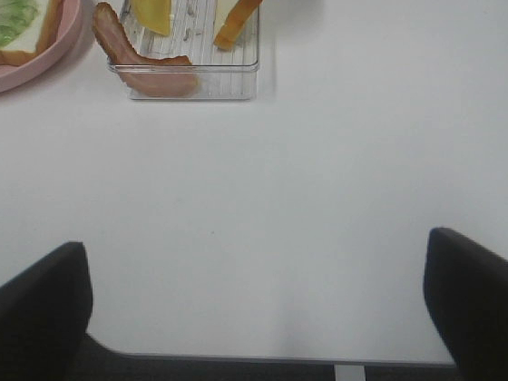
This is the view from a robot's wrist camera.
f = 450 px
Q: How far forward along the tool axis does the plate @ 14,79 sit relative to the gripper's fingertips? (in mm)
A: 322 mm along the approach axis.
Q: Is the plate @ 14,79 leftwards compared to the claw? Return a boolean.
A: true
